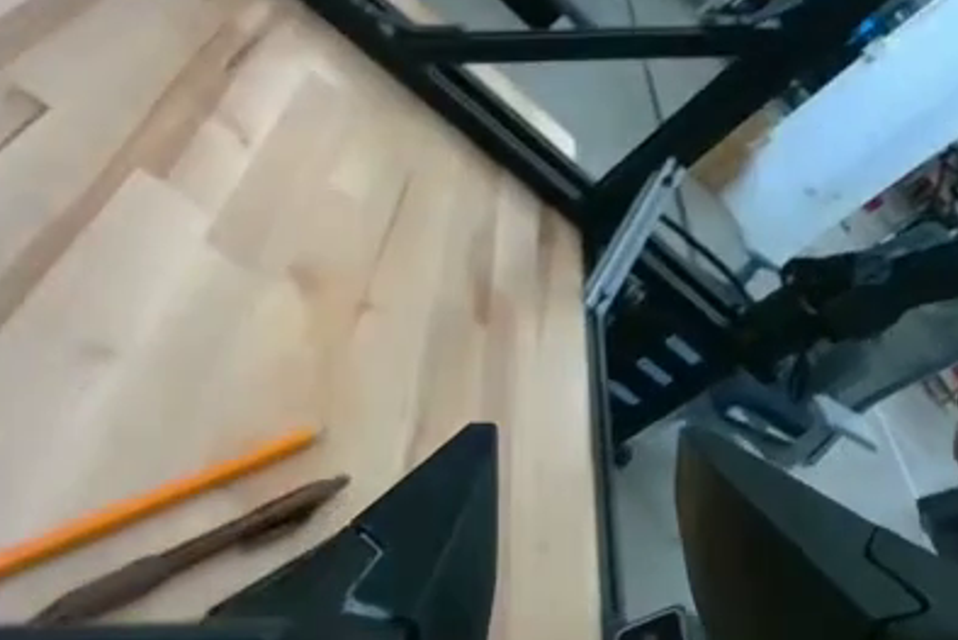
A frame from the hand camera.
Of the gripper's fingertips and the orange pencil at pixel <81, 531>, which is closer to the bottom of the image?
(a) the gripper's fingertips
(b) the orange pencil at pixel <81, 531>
b
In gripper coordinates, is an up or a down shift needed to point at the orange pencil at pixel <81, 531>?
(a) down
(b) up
a
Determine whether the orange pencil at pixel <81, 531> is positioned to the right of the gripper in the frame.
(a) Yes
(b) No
b
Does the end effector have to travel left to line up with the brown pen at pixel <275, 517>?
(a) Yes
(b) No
a
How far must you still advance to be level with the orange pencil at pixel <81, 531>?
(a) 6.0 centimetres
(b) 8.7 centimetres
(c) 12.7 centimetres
c
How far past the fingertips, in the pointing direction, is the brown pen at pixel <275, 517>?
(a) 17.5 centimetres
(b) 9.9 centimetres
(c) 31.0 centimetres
a
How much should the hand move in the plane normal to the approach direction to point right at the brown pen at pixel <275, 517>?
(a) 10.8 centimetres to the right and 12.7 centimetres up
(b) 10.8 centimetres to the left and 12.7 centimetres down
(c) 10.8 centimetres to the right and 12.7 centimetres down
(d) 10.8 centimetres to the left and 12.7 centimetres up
b
